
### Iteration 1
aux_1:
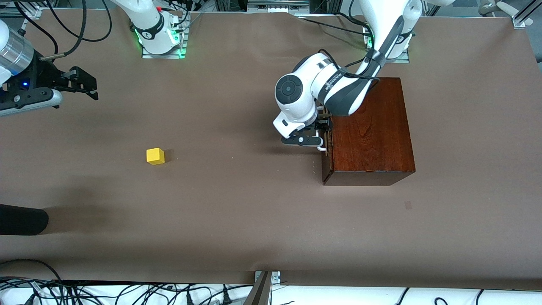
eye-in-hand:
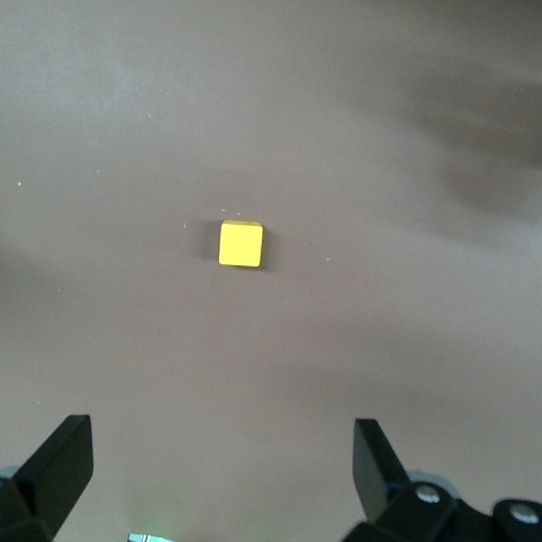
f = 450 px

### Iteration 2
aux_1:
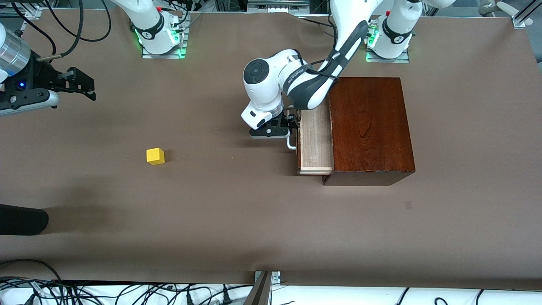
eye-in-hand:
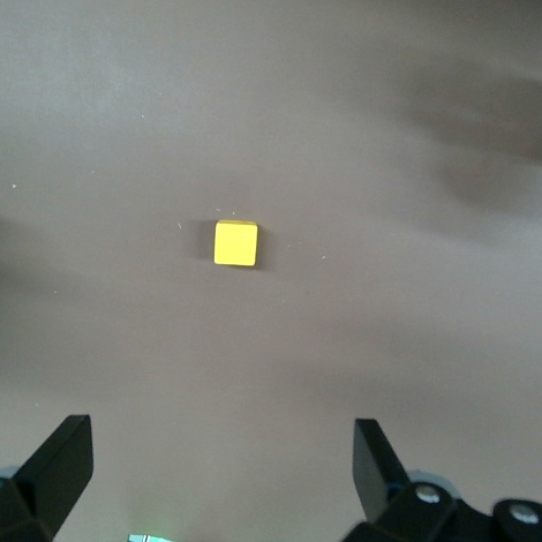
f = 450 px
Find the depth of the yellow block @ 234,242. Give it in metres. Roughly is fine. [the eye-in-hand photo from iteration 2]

0.54 meters.

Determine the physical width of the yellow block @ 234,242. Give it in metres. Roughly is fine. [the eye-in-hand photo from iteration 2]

0.05 meters.

